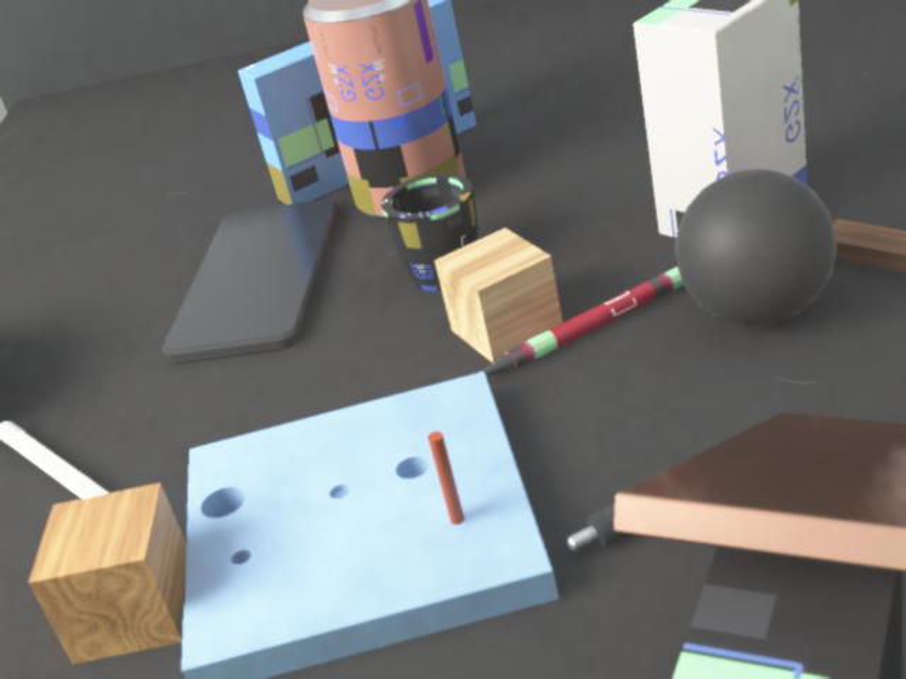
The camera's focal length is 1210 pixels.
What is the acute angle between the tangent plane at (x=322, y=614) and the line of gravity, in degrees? 90
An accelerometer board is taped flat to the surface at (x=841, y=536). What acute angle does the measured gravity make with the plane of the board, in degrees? 32
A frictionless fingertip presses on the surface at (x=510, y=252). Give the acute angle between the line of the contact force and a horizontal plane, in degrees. 90
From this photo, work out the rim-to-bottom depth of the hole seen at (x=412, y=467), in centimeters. 0.8
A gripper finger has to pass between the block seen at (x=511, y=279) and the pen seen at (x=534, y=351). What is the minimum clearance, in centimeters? 0.6
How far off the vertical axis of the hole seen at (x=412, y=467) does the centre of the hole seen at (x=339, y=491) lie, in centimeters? 3.0
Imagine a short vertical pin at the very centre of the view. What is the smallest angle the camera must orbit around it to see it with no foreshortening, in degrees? 32
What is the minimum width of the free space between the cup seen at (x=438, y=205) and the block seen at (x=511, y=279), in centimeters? 2.7
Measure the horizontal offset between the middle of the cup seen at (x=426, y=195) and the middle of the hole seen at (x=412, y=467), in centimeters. 17.1
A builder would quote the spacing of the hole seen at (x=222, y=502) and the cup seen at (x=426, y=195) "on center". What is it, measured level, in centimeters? 19.4
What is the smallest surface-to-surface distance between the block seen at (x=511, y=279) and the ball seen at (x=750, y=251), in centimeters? 5.4
